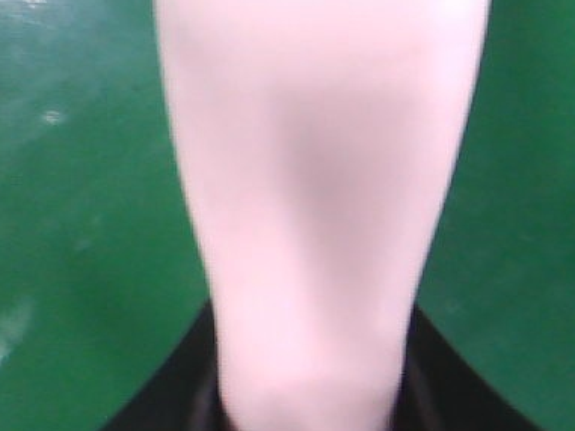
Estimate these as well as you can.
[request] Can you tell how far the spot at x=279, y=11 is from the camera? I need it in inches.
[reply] Depth: 3.1 in.
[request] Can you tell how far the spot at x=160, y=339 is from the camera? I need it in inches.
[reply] Depth: 8.1 in.
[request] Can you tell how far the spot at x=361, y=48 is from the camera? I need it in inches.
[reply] Depth: 3.1 in.
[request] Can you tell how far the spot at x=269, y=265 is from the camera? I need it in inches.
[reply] Depth: 3.6 in.
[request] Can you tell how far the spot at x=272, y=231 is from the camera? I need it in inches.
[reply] Depth: 3.5 in.
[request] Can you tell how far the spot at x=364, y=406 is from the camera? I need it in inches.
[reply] Depth: 4.0 in.
